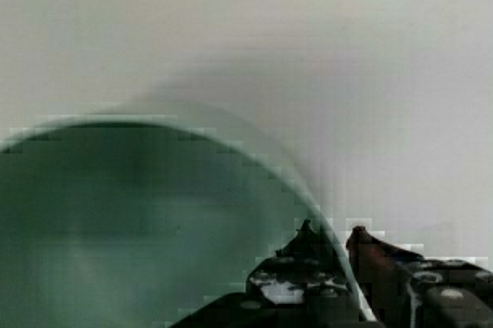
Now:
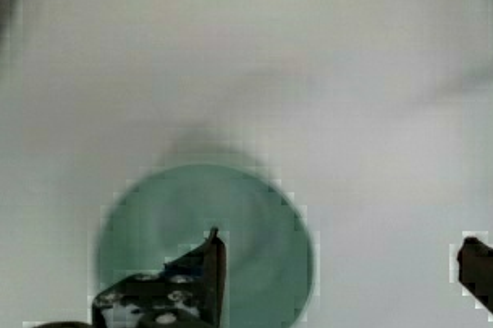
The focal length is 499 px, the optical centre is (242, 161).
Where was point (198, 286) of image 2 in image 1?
on the gripper
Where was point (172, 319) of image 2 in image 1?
on the gripper
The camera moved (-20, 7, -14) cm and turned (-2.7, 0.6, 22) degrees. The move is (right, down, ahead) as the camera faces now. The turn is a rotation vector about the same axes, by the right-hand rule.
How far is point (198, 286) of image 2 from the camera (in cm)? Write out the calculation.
Match in image 1: it moves with the camera, so can't triangulate
Estimated depth ≈ 12.1 cm
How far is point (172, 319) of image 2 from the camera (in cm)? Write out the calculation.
Match in image 1: it moves with the camera, so can't triangulate
Estimated depth ≈ 10.2 cm
